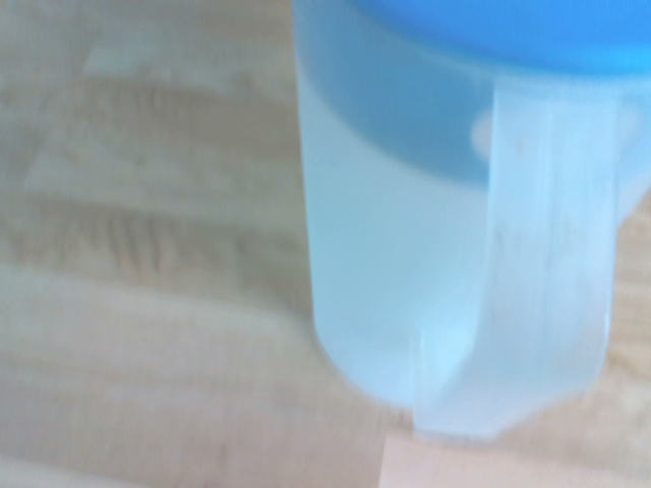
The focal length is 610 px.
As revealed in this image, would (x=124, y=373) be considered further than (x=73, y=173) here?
No

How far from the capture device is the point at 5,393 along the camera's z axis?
0.317 meters

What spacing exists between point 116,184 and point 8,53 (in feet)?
0.456

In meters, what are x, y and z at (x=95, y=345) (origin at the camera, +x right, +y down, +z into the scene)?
(-0.123, 0.057, 0.331)

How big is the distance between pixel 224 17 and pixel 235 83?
0.213ft

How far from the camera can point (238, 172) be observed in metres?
0.389

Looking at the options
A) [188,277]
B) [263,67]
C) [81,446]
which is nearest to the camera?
[81,446]

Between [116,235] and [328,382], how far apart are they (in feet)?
0.496

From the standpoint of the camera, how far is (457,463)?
1.016 ft

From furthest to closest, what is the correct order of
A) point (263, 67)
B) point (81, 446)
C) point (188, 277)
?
1. point (263, 67)
2. point (188, 277)
3. point (81, 446)

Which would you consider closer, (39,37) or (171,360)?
(171,360)

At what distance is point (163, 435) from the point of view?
0.310 m

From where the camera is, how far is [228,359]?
1.083 feet

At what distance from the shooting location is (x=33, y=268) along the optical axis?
0.351 metres

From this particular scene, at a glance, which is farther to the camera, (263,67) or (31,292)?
(263,67)

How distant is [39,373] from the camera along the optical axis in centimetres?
32.2

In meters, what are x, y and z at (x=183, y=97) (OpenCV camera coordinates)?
(-0.096, -0.095, 0.417)

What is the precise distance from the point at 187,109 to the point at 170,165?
46 mm

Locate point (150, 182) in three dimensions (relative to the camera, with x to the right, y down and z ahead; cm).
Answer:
(-10.9, -3.5, 38.3)

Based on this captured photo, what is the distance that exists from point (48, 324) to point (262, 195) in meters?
0.140

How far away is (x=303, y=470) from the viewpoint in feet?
1.000

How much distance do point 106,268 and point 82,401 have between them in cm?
7.5

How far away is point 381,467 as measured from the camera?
0.307m
